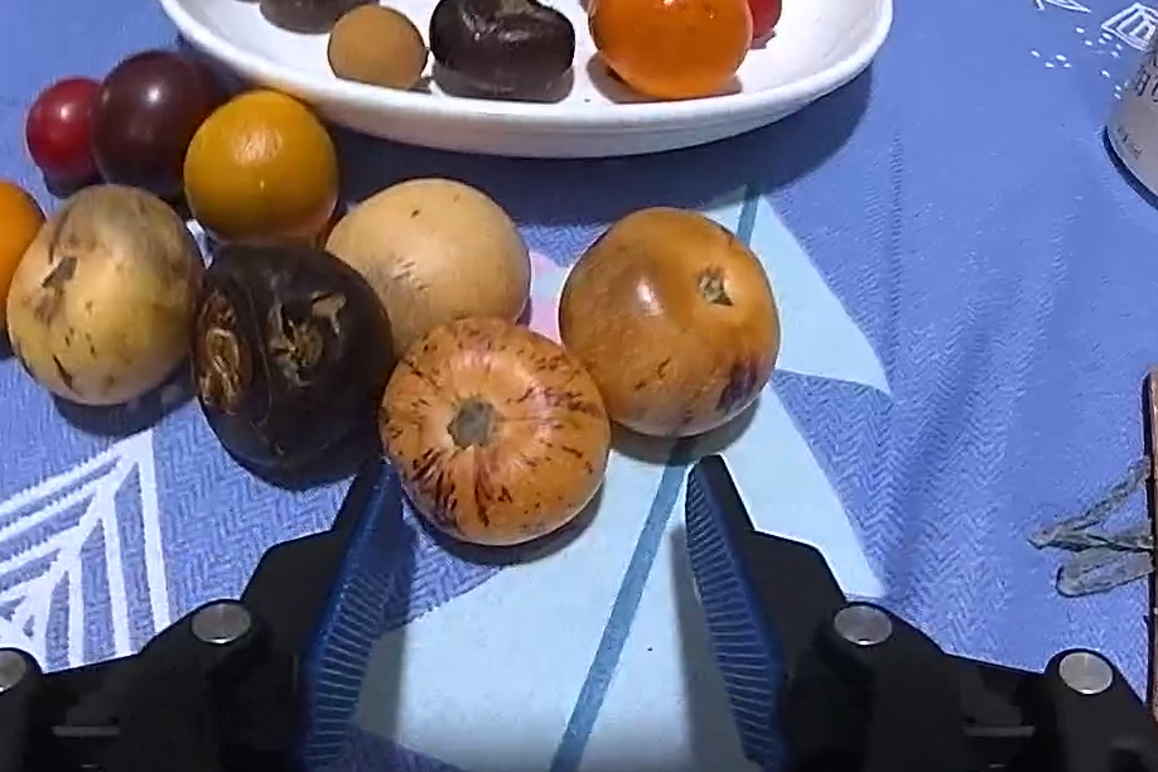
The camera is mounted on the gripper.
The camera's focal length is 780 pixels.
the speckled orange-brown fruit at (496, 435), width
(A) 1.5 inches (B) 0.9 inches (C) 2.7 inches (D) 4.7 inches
(A) 1.5 inches
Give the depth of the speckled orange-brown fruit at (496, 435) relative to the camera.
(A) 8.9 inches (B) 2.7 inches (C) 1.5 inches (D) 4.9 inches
(D) 4.9 inches
